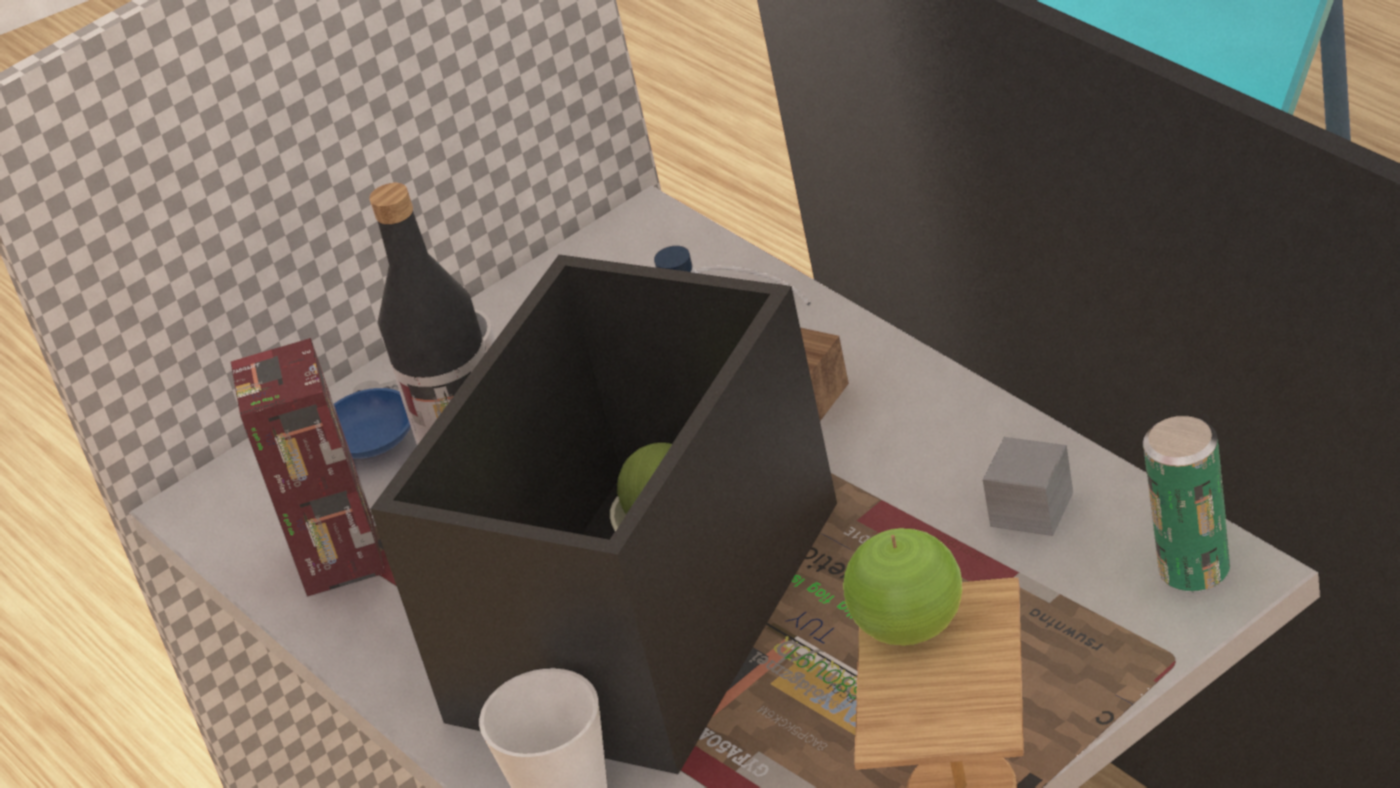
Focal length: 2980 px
[INFO] estimated depth of the box at pixel (307, 466): 2.31 m
[INFO] dist the can at pixel (1187, 503) to the cube at pixel (1028, 486): 0.15 m
[INFO] the bowl at pixel (372, 421) or the can at pixel (1187, 503) in front: The can
